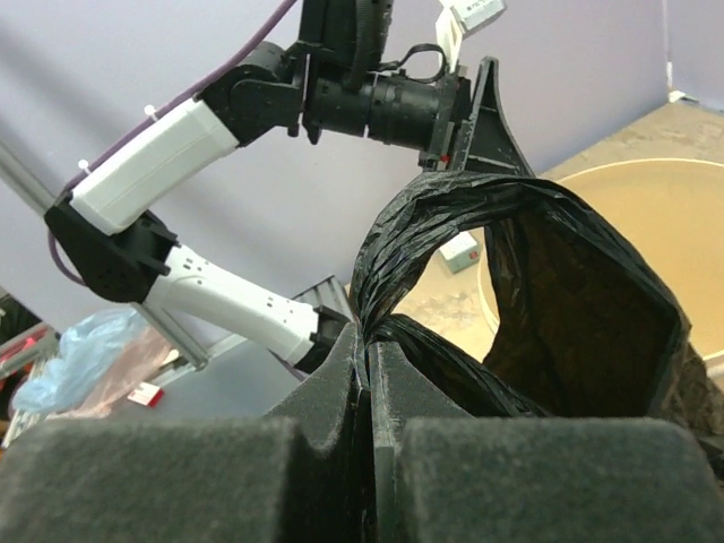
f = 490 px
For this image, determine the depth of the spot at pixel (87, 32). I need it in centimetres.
64.5 centimetres.
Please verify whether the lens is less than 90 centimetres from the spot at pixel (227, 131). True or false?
True.
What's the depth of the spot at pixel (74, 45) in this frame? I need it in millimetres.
It's 649 millimetres away.
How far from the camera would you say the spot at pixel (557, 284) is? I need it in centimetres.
The camera is 18.8 centimetres from the spot at pixel (557, 284).
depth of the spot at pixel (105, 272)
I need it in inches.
Around 19.6 inches.
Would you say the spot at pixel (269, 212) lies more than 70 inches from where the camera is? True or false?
False.
